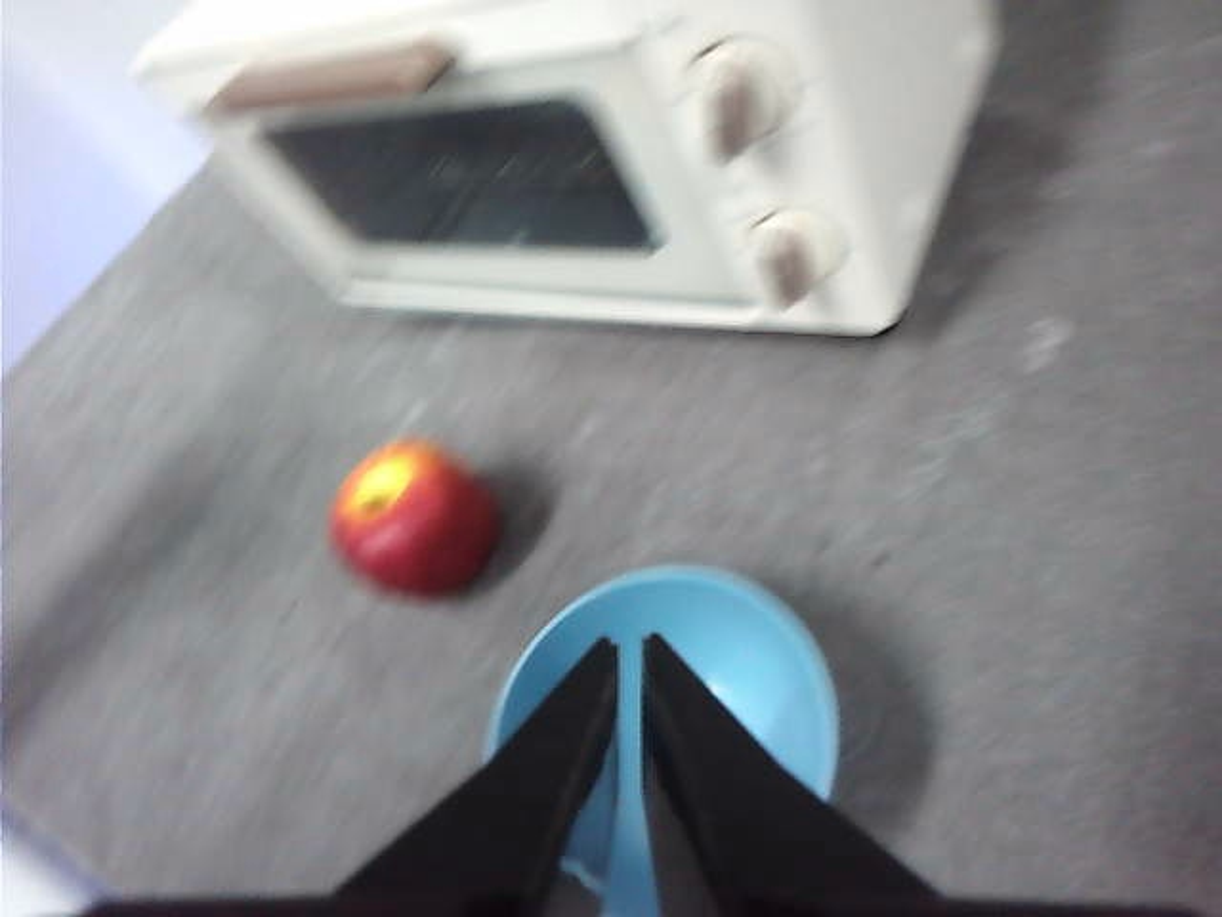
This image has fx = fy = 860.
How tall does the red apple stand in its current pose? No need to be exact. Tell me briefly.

The red apple rises 63mm from the table.

